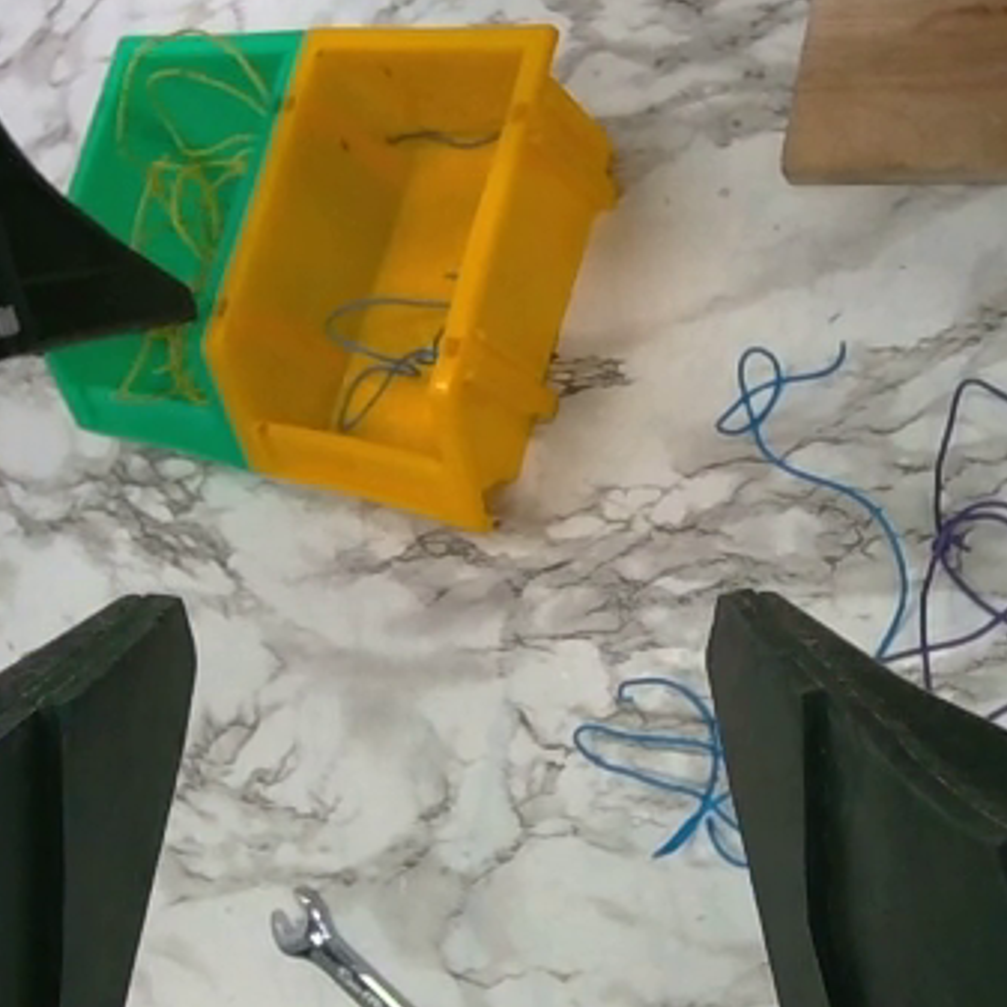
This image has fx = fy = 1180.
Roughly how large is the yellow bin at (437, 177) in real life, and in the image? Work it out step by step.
Real span: about 18.3 cm
Edges: (348, 491), (476, 27)
Span in the image = sqrt((476 - 348)^2 + (491 - 27)^2) = 481 px
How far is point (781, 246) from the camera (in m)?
0.437
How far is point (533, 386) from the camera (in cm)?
45.1
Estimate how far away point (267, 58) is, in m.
0.494
